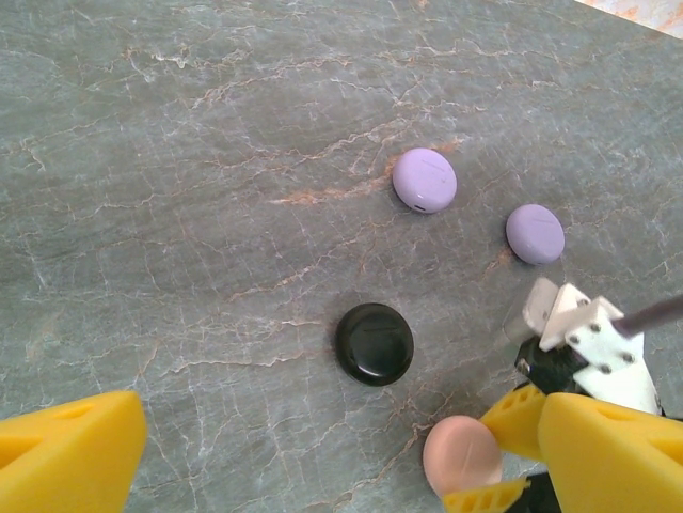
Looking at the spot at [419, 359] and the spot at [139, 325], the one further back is the spot at [419, 359].
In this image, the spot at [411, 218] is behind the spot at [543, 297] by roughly 0.13 meters.
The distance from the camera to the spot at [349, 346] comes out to 0.24 meters.
